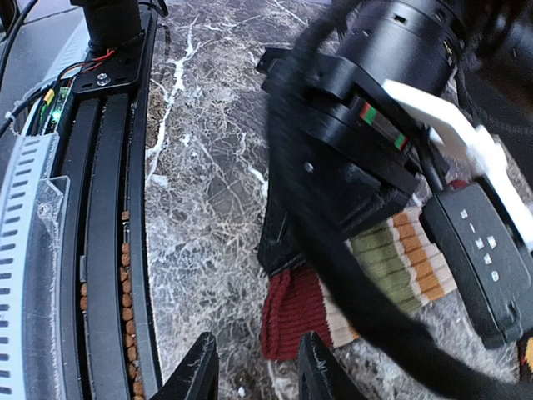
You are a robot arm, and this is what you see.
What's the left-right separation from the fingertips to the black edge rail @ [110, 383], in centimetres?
Roughly 8.2 cm left for the black edge rail @ [110, 383].
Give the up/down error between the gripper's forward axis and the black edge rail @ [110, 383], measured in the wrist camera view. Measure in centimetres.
The black edge rail @ [110, 383] is 5.5 cm down.
